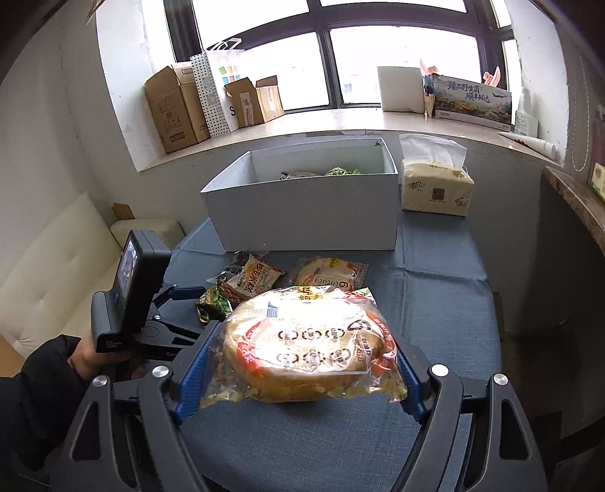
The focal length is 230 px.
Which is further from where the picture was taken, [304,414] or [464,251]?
[464,251]

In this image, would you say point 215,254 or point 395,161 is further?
point 395,161

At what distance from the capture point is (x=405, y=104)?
2.032ft

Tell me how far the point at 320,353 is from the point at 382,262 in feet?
0.820

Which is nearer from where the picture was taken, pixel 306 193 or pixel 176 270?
pixel 306 193

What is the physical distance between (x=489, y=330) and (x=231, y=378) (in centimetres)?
27.5

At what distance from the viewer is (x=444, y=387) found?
2.38 inches

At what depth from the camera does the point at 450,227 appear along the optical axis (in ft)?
1.115

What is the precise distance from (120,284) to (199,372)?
16.0 centimetres

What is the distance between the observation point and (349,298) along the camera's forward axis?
12.0cm

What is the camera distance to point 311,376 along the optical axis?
8.3cm

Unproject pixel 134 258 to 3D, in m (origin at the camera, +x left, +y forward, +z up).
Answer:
(0.140, 0.163, 0.003)

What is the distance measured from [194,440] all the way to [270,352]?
7.61 inches

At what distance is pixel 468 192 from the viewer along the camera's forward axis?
1.046 ft

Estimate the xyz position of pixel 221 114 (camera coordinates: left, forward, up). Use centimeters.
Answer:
(30.9, 76.3, 59.5)

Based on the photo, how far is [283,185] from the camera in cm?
29.3

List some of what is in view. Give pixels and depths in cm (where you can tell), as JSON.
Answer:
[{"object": "tissue pack", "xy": [434, 185], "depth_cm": 34.0}, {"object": "cream sofa", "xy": [50, 272]}, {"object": "white box", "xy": [303, 212], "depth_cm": 31.7}]

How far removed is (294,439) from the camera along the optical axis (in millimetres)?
168
